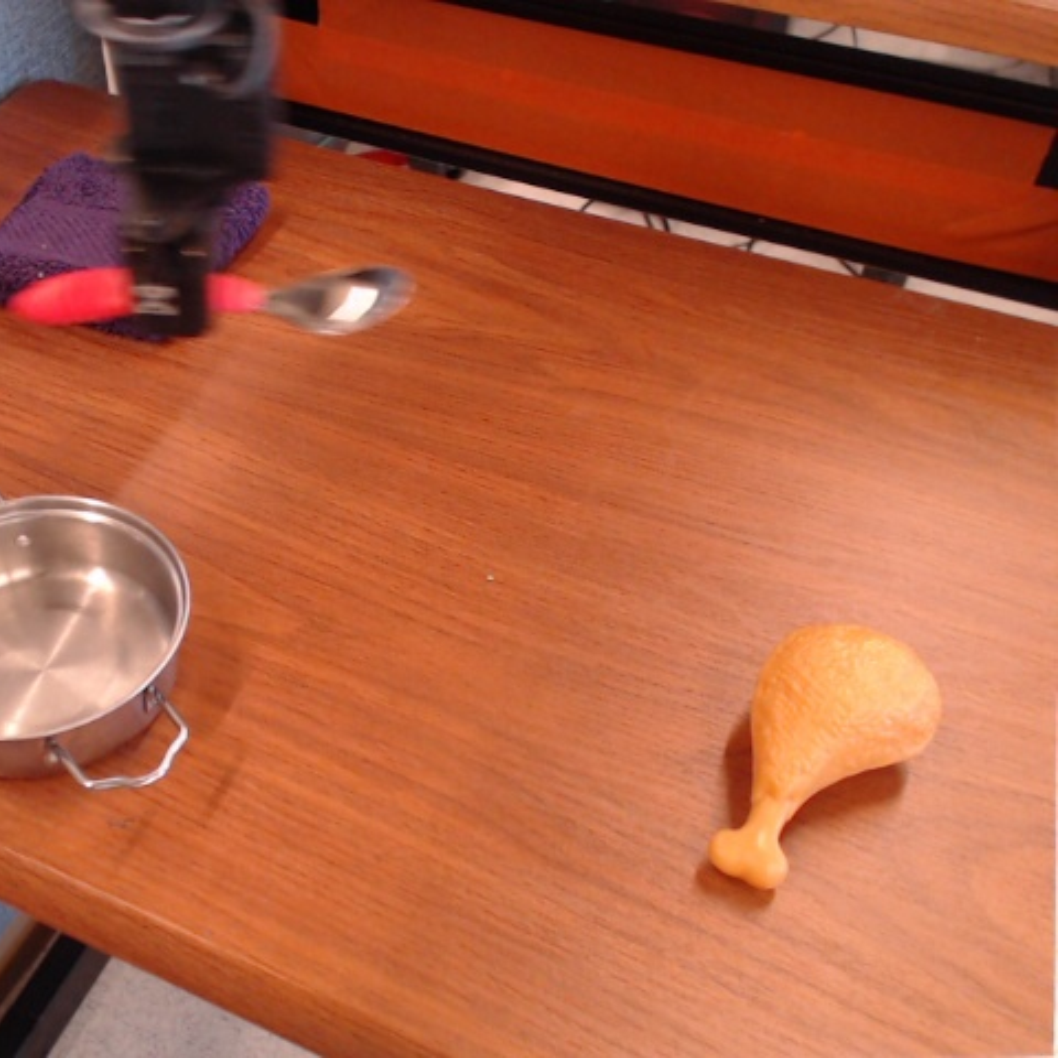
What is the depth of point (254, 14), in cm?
38.9
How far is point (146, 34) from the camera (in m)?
0.376
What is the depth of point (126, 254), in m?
0.420
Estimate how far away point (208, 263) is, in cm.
42.2
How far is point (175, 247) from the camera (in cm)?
41.3
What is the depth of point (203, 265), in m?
0.422
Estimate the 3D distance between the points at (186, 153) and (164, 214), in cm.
2.7
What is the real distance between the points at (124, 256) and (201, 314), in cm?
3.3
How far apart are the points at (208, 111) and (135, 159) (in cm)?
2.9
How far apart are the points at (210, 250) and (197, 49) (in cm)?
6.2
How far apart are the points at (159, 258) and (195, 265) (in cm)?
2.7
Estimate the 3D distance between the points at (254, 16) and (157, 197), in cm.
5.9
